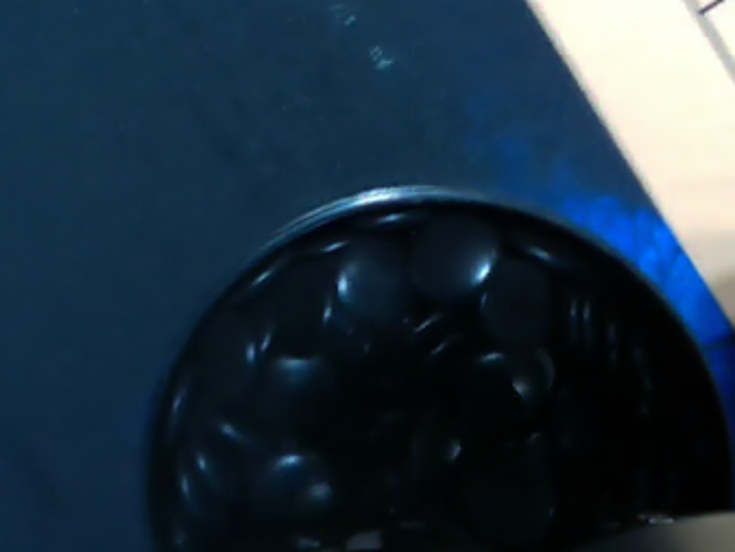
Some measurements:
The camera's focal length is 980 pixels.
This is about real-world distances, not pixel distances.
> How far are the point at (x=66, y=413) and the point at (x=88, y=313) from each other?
2.8 centimeters
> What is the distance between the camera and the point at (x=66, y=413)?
26.4 centimeters
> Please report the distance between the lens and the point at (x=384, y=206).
21.8 centimeters
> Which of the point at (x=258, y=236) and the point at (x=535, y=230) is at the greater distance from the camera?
the point at (x=258, y=236)
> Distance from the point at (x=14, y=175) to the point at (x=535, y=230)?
13.7 centimeters
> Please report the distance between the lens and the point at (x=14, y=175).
25.7 centimeters
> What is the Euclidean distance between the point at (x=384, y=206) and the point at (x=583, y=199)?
6.9 centimeters
